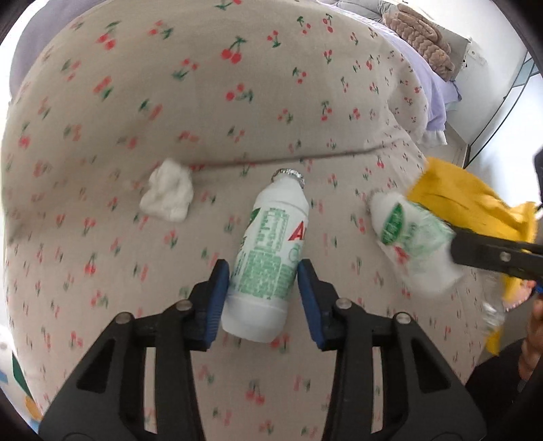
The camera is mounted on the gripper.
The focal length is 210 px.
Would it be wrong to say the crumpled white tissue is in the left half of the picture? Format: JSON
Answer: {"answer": "no"}
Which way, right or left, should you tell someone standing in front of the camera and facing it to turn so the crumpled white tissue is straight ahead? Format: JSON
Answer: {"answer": "right"}
